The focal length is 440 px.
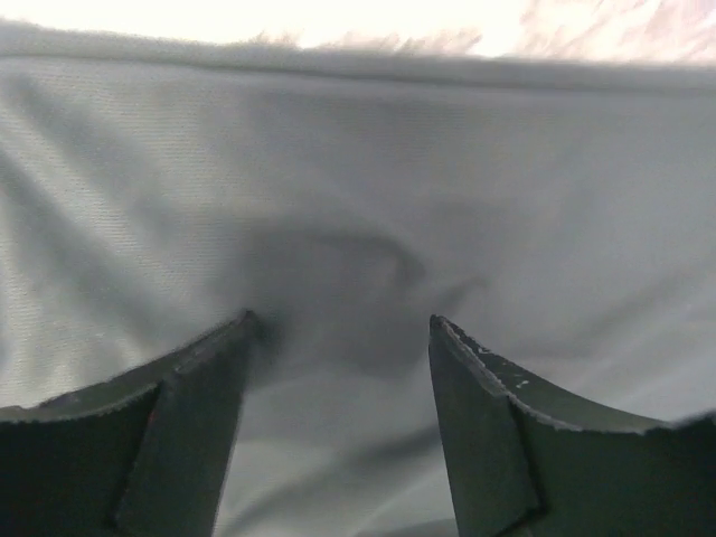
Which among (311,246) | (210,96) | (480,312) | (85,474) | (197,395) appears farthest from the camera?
(480,312)

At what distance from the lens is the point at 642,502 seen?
0.043 m

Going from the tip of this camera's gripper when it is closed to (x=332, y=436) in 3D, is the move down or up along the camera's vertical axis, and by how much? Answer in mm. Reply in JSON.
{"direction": "down", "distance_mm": 50}

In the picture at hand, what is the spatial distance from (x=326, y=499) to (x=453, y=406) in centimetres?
10.9

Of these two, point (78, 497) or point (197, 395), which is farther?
point (197, 395)

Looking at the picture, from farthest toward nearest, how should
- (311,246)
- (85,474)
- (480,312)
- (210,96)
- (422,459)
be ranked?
(422,459)
(480,312)
(311,246)
(210,96)
(85,474)

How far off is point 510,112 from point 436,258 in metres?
0.056

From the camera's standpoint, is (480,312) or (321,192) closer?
(321,192)

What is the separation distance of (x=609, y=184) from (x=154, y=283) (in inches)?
6.55

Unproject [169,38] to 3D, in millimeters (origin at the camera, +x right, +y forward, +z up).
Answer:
(-52, 120, 65)

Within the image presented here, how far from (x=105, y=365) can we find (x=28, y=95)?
3.38 inches

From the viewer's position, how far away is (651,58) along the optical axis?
5.90 inches

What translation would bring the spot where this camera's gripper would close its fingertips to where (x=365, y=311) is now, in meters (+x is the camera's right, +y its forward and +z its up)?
(0.009, 0.012, 0.003)

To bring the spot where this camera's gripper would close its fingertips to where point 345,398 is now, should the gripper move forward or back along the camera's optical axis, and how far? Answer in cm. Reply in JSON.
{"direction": "forward", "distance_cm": 2.4}

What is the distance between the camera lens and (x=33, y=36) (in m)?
0.114

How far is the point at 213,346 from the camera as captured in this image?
0.112 metres

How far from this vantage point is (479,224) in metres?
0.158

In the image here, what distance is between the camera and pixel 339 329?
16.2cm

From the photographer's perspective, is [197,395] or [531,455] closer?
[531,455]

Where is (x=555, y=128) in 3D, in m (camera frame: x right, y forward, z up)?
(0.069, 0.151, 0.050)

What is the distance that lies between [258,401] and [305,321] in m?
0.037

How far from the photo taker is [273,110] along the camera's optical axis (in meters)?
0.132

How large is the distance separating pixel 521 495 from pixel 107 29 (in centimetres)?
14.5

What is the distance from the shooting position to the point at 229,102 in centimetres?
12.9

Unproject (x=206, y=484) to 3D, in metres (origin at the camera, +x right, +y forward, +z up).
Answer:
(-0.037, 0.108, -0.053)

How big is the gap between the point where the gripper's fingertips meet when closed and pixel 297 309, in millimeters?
17

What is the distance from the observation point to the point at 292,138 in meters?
0.136
